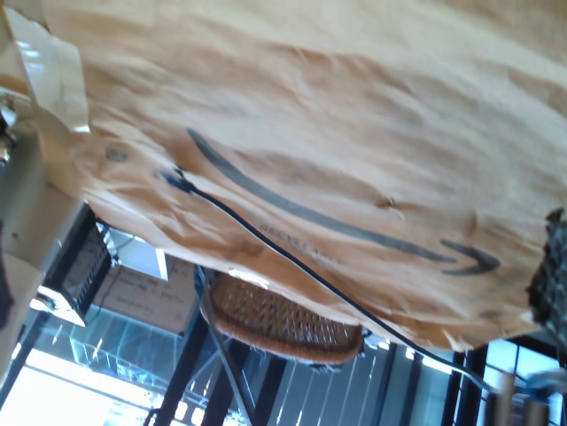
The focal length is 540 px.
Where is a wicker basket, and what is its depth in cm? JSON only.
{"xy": [254, 315], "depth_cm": 159.7}
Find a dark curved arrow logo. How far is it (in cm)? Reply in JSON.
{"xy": [485, 262], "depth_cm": 43.8}
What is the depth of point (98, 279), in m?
2.198
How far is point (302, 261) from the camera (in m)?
0.538
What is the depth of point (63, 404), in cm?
294.1
